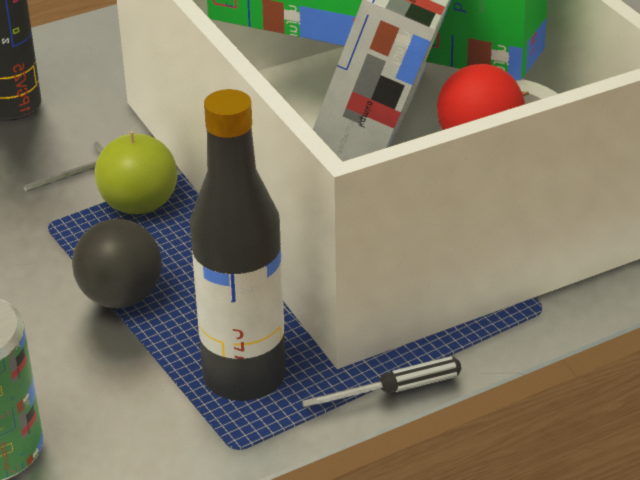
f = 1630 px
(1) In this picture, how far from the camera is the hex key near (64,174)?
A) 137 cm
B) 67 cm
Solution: A)
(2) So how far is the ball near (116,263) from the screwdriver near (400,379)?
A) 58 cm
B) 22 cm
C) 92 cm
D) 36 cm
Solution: B)
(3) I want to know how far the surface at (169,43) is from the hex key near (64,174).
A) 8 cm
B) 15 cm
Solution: B)
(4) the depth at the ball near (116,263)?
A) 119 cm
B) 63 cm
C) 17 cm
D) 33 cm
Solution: A)
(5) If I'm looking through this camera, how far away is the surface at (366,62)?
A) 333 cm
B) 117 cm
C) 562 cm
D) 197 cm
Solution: B)
